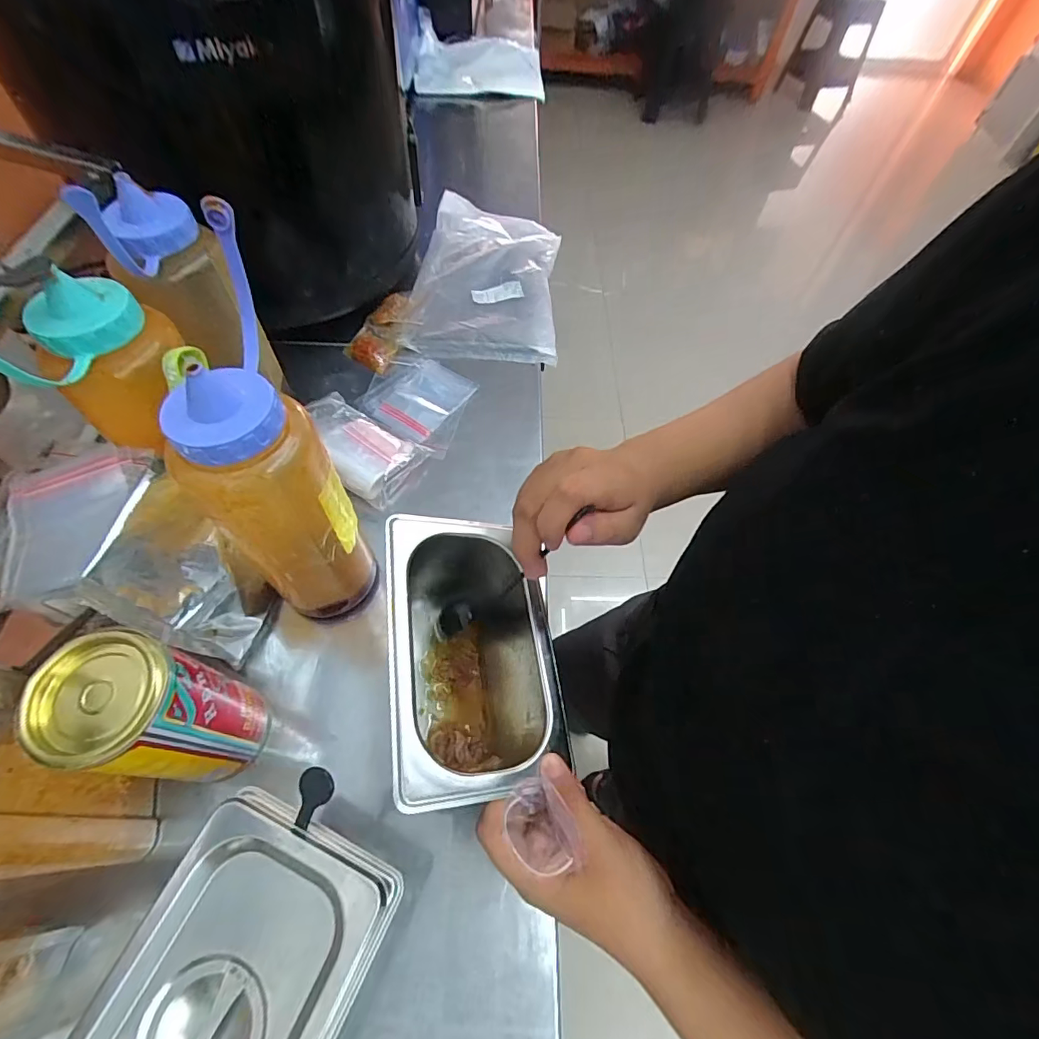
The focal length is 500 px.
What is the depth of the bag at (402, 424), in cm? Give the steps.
Edge pixels: (332, 460), (477, 388)
True span ≈ 17.5 cm
Span in pixels = √((477 − 332)² + (460 − 388)²) = 162 px
Distance from the camera = focal length × true span ÷ span in pixels = 500 × 17.5 ÷ 162 = 54.0 cm
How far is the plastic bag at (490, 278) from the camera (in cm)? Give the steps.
Edge pixels: (450, 190), (450, 358)
True span ≈ 22.8 cm
Span in pixels = 358 − 190 = 168 px
Distance from the camera = focal length × true span ÷ span in pixels = 500 × 22.8 ÷ 168 = 67.9 cm
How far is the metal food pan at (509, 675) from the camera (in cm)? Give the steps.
Edge pixels: (468, 520), (479, 805)
True span ≈ 20.4 cm
Span in pixels = √((479 − 468)² + (805 − 520)²) = 285 px
Distance from the camera = focal length × true span ÷ span in pixels = 500 × 20.4 ÷ 285 = 35.8 cm
